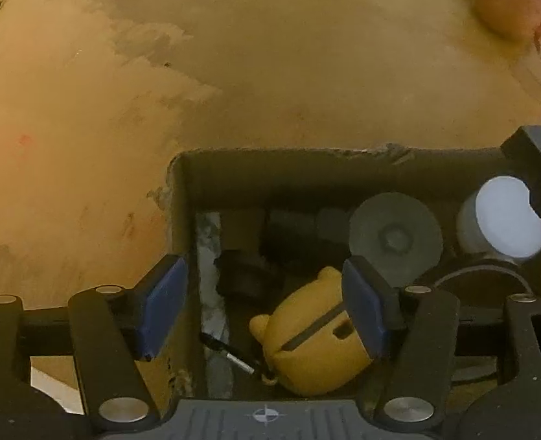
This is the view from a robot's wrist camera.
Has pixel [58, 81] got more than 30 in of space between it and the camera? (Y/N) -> N.
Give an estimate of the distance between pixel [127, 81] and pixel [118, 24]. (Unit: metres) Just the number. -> 0.063
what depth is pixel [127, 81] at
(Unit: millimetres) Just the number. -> 341
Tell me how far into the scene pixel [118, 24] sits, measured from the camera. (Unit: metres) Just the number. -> 0.361
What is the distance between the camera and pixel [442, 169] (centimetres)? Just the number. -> 27.1
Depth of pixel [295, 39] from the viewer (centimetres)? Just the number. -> 37.7
